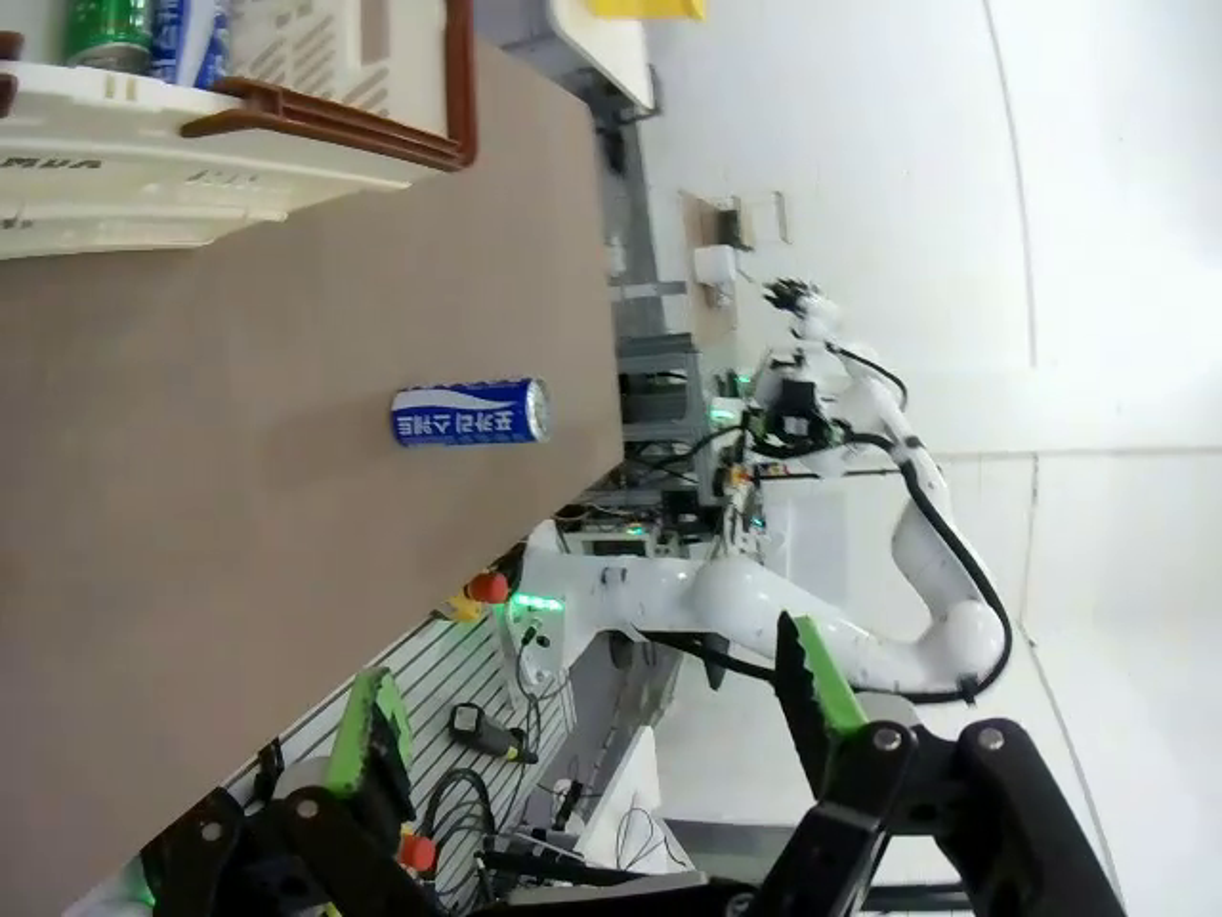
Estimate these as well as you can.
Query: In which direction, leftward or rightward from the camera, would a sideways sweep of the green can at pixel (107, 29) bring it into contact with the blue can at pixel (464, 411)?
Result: rightward
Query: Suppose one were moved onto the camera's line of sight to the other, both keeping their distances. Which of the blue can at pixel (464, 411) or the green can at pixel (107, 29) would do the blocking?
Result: the green can
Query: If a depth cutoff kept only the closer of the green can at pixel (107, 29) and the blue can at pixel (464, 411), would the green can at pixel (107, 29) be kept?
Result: yes
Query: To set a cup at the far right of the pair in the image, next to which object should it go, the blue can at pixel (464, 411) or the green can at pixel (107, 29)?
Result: the blue can
